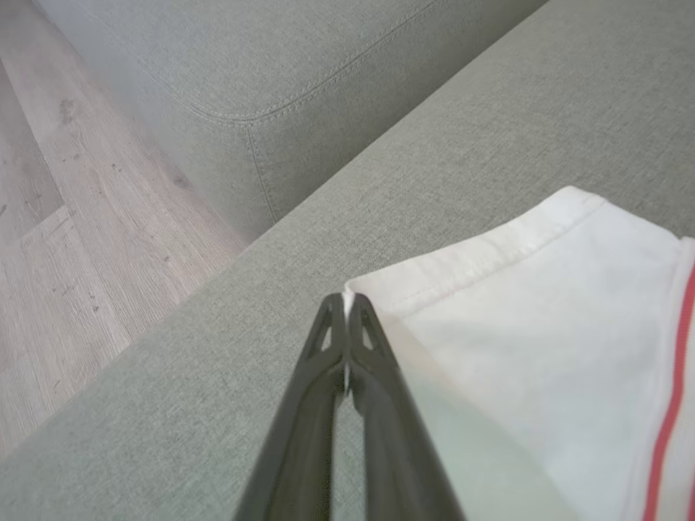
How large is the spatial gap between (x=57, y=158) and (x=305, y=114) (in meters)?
0.955

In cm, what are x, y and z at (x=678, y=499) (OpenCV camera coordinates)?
(10.6, 7.7, 10.4)

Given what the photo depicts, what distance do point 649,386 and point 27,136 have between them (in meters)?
1.411

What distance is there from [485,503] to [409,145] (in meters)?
0.190

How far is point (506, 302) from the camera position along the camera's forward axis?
146 millimetres

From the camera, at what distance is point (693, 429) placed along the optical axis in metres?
0.112

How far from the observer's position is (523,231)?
162mm

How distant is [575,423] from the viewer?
12.3 cm

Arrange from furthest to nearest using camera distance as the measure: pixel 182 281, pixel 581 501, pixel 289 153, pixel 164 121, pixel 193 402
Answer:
pixel 182 281 → pixel 164 121 → pixel 289 153 → pixel 193 402 → pixel 581 501

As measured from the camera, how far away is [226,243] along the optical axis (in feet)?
2.260

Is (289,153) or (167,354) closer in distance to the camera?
(167,354)

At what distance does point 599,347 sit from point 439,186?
107mm

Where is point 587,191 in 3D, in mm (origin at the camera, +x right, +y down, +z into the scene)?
(115, -33, 169)

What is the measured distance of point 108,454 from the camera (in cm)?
16.3

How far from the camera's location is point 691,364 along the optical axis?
0.397 ft

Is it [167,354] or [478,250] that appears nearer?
[478,250]

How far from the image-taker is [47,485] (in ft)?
0.536

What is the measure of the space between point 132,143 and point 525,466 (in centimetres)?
104.1

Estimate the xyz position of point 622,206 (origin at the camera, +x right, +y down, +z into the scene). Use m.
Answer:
(0.126, -0.025, 0.160)

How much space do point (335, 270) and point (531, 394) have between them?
0.103 metres

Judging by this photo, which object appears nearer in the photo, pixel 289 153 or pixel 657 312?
pixel 657 312

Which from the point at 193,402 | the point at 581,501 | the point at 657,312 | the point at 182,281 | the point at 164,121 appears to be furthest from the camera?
the point at 182,281

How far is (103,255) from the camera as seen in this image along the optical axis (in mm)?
726
